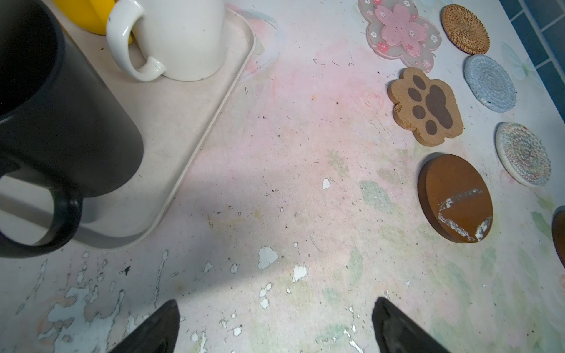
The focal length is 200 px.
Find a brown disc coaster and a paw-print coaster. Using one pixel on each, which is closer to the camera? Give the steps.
Brown disc coaster: pixel (454, 194), depth ≈ 25.4 cm
Paw-print coaster: pixel (426, 111), depth ≈ 28.5 cm
Depths: 25.4 < 28.5
Closer to the camera: brown disc coaster
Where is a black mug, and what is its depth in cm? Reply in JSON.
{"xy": [71, 142], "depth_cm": 10.8}
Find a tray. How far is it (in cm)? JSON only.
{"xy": [173, 109], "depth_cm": 19.8}
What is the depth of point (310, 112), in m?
0.240
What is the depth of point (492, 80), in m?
0.343
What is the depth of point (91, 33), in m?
0.194
